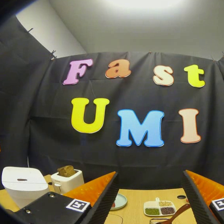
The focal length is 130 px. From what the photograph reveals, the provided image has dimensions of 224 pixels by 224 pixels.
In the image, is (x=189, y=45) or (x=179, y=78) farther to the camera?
(x=189, y=45)

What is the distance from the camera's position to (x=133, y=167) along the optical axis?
83.9 centimetres

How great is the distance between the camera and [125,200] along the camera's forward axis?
0.537 meters

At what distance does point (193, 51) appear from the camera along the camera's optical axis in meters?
1.856

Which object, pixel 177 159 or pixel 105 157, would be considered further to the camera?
pixel 105 157

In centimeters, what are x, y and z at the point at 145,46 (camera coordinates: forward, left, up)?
(223.7, -58.6, 156.5)

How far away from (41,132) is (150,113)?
1018 millimetres

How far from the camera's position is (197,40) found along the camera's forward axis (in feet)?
5.184

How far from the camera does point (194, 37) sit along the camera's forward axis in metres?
1.538

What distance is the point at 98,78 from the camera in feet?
3.657

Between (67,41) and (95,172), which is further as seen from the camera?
(67,41)

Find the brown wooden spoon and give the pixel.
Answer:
(172,219)

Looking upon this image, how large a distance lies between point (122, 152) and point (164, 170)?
350 mm

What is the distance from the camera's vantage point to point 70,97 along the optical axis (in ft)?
3.629

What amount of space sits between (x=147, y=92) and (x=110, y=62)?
51.0 centimetres

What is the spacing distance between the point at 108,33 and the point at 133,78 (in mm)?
1846

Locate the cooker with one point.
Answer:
(23, 185)

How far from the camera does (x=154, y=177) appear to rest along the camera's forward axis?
2.538ft

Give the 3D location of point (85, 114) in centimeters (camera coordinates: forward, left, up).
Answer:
(104.1, 22.6, -2.3)
